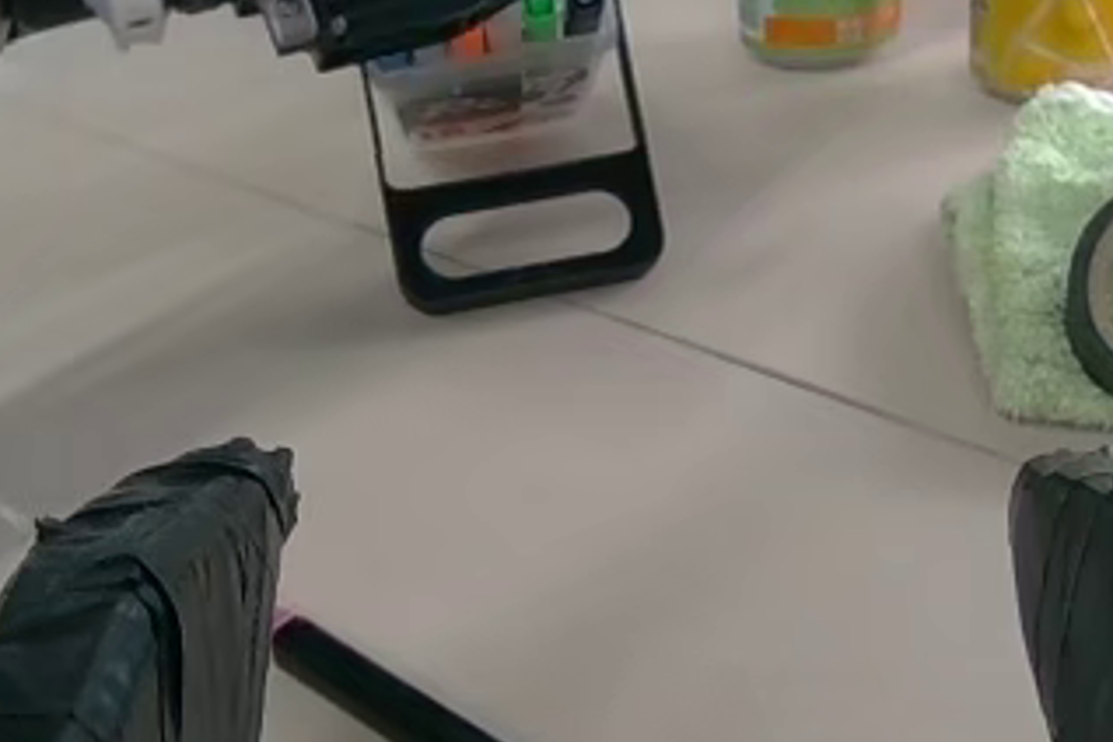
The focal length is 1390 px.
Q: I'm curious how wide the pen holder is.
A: about 8.0 centimetres
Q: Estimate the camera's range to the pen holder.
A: about 40.3 centimetres
